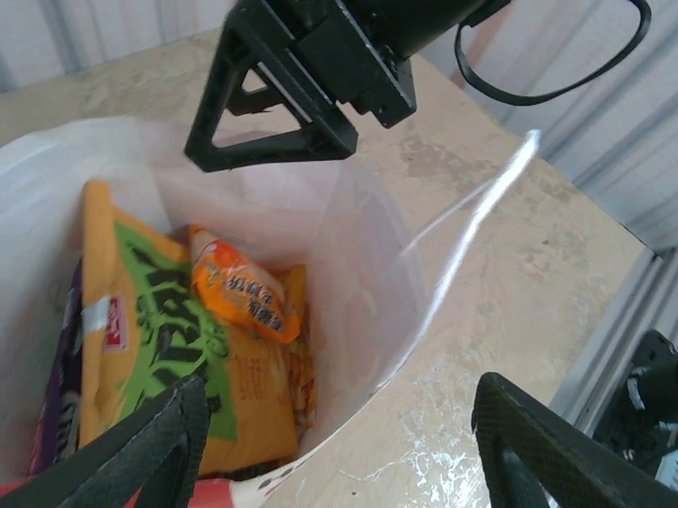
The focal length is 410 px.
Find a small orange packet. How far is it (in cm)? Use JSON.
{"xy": [238, 291], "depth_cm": 27.7}
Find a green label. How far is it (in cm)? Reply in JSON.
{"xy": [184, 343], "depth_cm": 22.7}
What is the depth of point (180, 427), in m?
0.079
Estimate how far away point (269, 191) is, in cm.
27.6
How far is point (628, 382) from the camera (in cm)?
50.0
